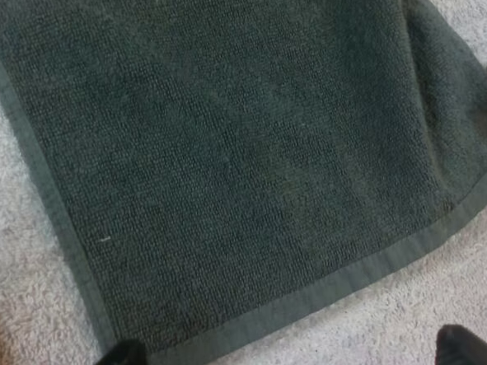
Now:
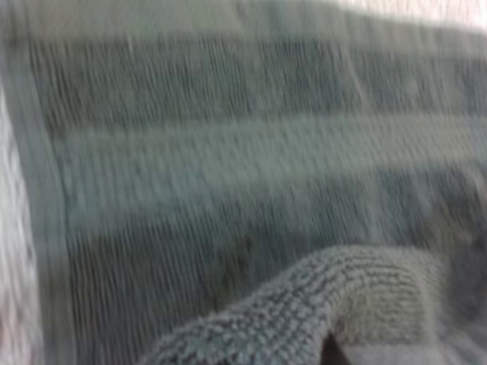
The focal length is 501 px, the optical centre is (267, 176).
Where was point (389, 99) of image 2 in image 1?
out of view
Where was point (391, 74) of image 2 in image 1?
out of view
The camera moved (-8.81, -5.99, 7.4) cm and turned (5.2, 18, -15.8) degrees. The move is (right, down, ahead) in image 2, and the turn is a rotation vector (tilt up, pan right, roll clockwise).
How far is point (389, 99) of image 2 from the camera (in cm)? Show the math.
In image 1: out of view, so can't triangulate
Estimated depth ≈ 16.0 cm
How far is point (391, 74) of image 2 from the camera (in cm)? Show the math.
In image 1: out of view, so can't triangulate
Estimated depth ≈ 16.3 cm
